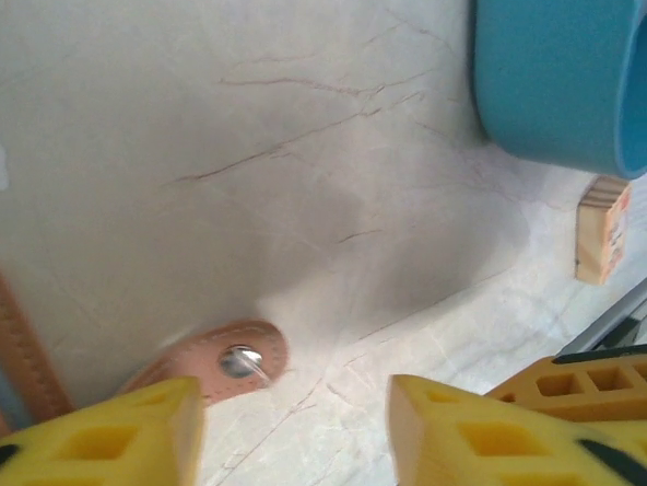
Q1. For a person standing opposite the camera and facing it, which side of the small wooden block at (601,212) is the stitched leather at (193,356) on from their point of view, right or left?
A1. right

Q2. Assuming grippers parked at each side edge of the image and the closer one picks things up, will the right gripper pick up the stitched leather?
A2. no

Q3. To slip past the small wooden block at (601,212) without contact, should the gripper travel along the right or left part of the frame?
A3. left

